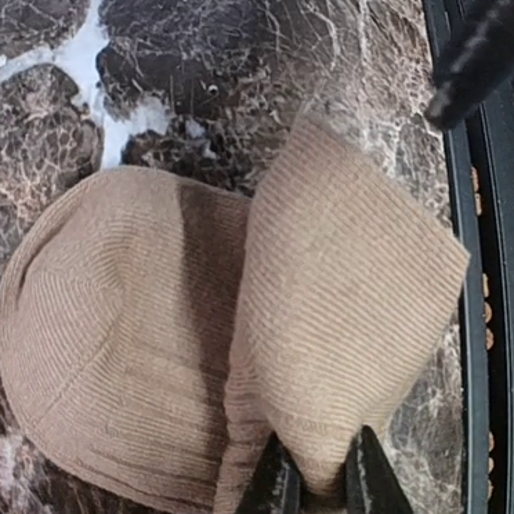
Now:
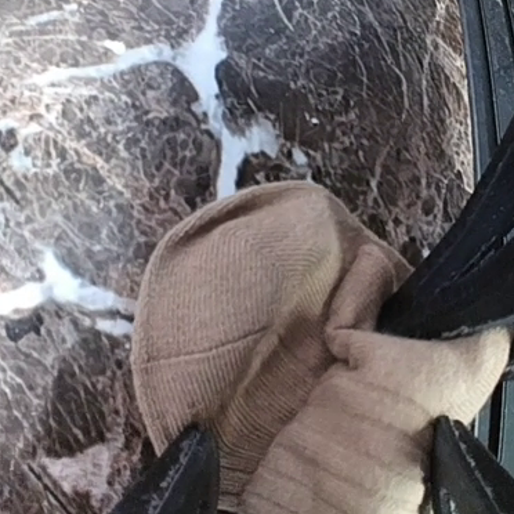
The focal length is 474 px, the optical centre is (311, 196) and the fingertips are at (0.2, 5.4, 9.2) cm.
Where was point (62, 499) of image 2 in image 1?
out of view
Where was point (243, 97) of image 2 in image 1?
[127, 79]
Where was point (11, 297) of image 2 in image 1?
out of view
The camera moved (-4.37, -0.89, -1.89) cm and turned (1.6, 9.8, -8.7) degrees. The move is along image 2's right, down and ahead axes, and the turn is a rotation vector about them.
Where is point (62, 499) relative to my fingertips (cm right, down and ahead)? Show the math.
Match in image 1: out of view, so can't triangulate
Depth: about 7.6 cm
Right of the camera: about -5.2 cm
Down from the camera: about 6.4 cm
Offset = (right, down, depth) - fingertips = (-5.2, 6.4, 7.6) - (0.2, 5.4, 9.2) = (-5.4, 1.0, -1.6) cm
Would the fingertips close on that exact spot? no
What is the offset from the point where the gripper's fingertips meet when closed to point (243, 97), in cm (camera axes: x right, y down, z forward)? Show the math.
Match in image 1: (127, 79)
Lens distortion: large, but it has little effect on this depth
With the camera's turn undone = (127, 79) rotated by (-1.6, -9.8, 8.7) degrees = (49, 49)
Parallax in x = 49 - 243 = -194 px
Pixels from centre = 49 - 311 = -262 px
Depth = (focal length * move right - pixels from centre * move ahead) / parallax = (474 * (-4.37) - (-262) * (-1.89)) / (-194) = (-2071.38 - 495.18) / (-194) = -2566.56 / (-194) = 13.2 cm
Right of the camera = (x - centre x) * depth / focal length = (243 - 311) * 13.2 / 474 = -1.9 cm
Down from the camera = (y - centre y) * depth / focal length = (97 - 196) * 13.2 / 474 = -2.8 cm
Offset = (right, down, depth) - fingertips = (-1.9, -2.8, 13.2) - (0.2, 5.4, 9.2) = (-2.1, -8.2, 4.0) cm
Would the fingertips close on that exact spot? no
